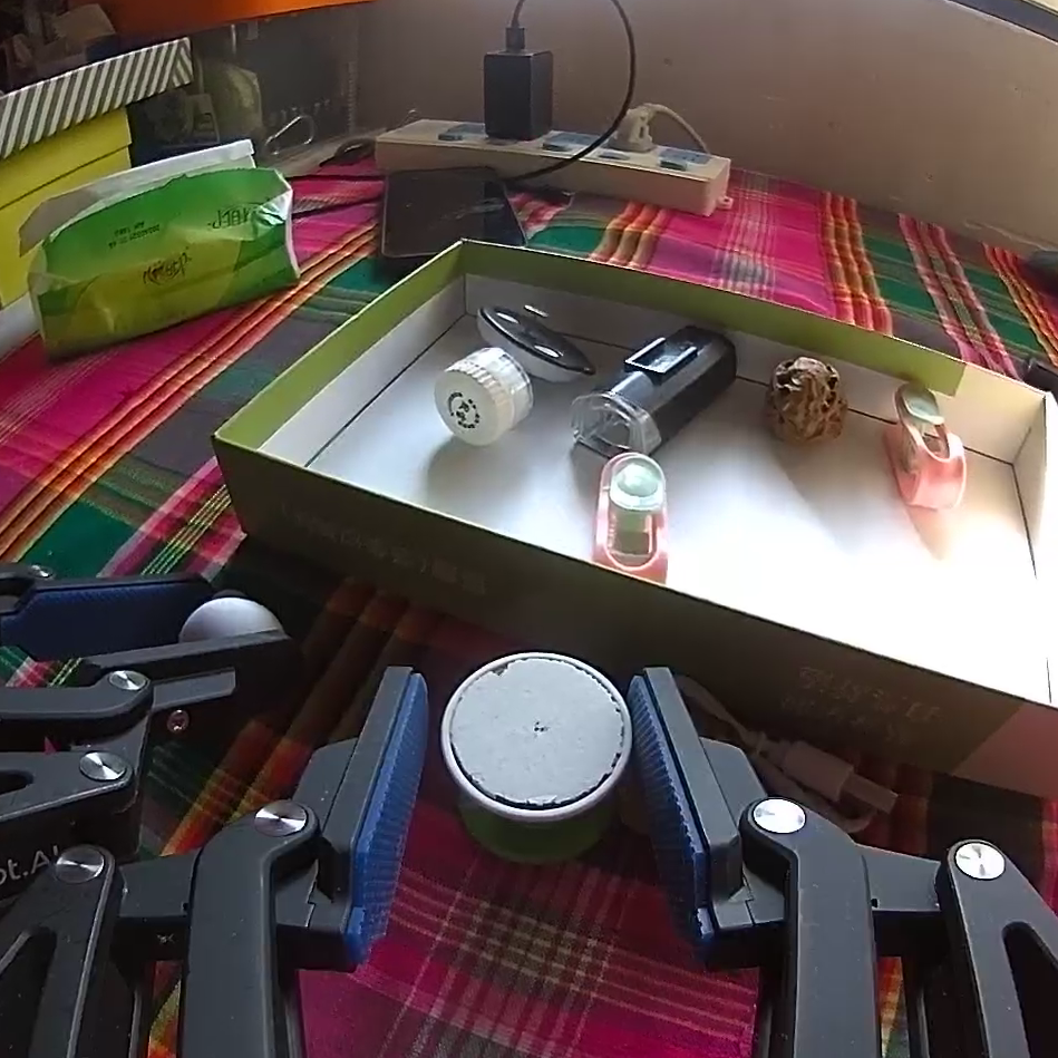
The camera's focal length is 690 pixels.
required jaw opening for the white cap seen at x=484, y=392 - 3.0 cm
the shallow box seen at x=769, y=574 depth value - 18.2 cm
